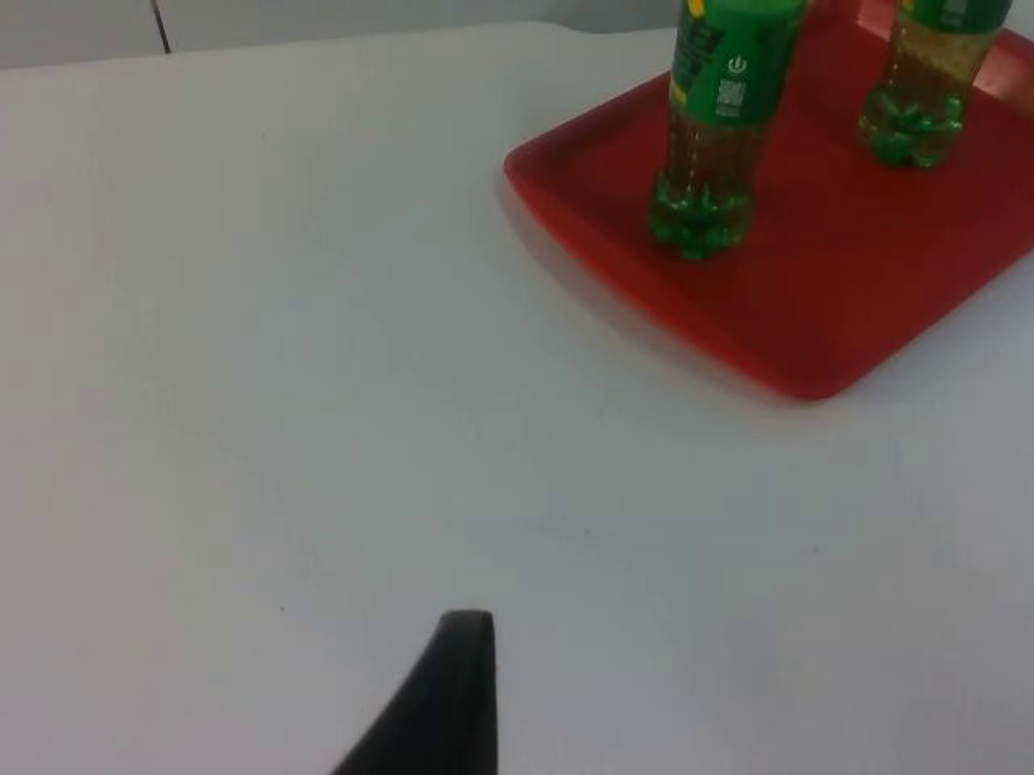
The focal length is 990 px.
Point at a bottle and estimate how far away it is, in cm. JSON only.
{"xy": [734, 49], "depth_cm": 46.7}
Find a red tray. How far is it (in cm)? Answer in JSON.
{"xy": [860, 251], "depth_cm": 58.6}
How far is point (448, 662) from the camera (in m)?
0.10
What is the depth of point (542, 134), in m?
0.63
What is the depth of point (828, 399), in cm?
51.6
